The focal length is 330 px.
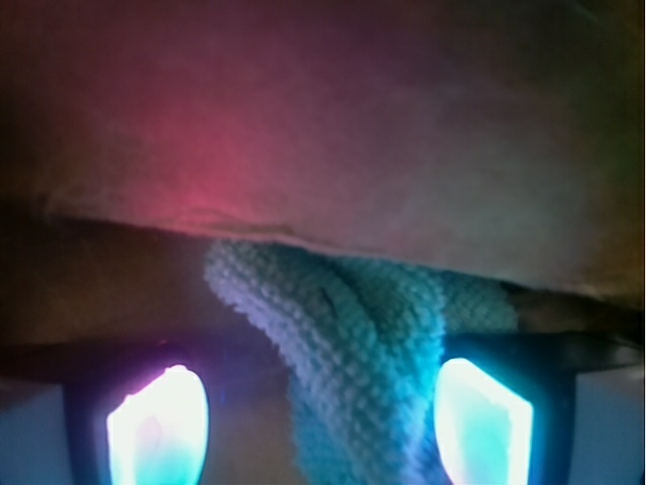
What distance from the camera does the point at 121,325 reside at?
0.077 m

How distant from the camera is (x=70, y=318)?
0.076 metres

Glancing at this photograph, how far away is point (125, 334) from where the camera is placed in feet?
0.254

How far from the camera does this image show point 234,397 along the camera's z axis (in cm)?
8.0

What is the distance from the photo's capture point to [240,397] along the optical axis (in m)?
0.080

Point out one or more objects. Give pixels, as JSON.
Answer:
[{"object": "blue cloth", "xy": [353, 345]}]
